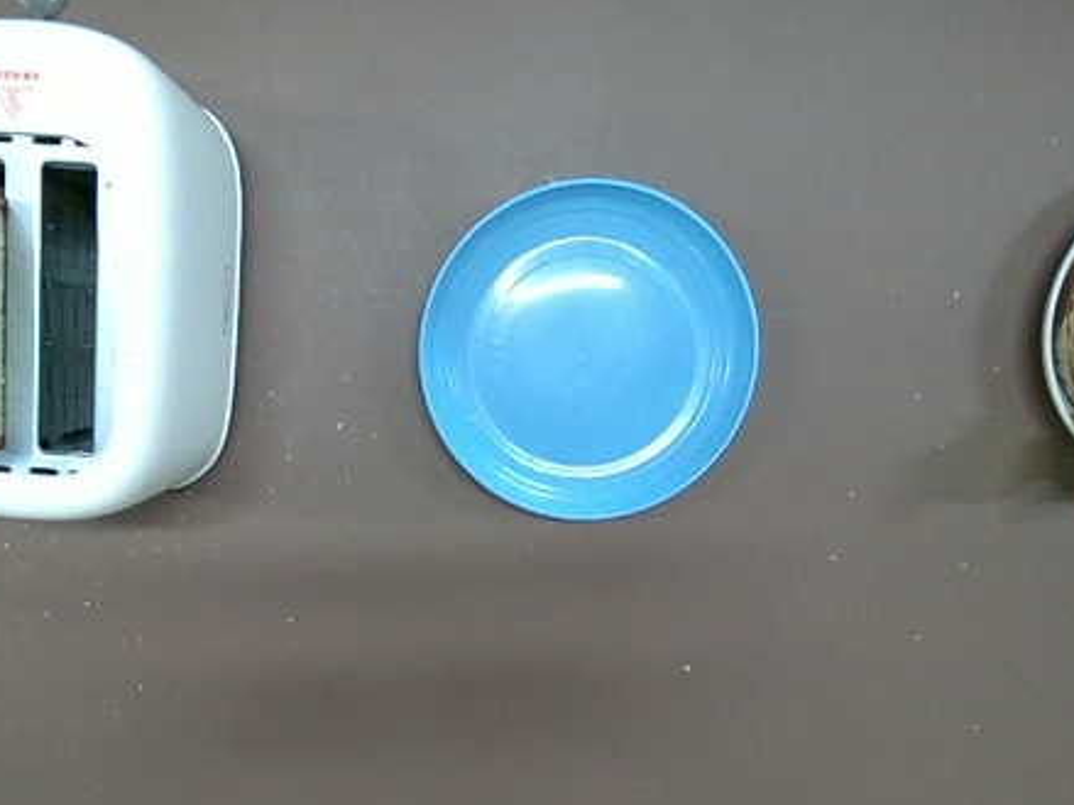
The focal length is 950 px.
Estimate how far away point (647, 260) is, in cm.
56.2
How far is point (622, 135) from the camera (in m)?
0.560
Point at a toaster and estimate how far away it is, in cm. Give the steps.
Position in the image: (116, 172)
Endpoints: (63, 25), (63, 517)
Apparent size = 517 − 25 = 492 px
Real size ≈ 21.7 cm
Depth = focal length × real size / apparent size = 950 × 21.7 / 492 = 41.9 cm
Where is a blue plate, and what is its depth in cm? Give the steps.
Position in the image: (588, 338)
Endpoints: (588, 179), (588, 519)
Apparent size = 519 − 179 = 340 px
Real size ≈ 19.9 cm
Depth = focal length × real size / apparent size = 950 × 19.9 / 340 = 55.6 cm
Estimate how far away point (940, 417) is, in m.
0.582
